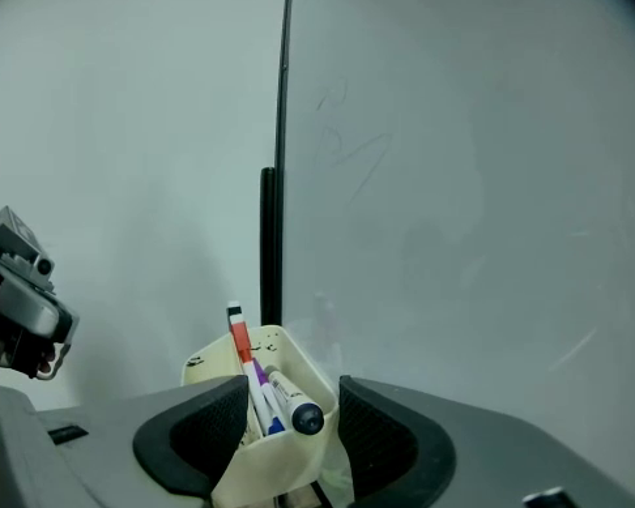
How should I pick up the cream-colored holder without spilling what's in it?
Grip it gently by its sides and keep it level so the markers don't fall out.
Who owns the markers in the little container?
I can't tell from the photo who owns the markers.
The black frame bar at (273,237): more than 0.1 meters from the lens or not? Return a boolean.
True
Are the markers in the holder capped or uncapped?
The ones clearly visible look capped.
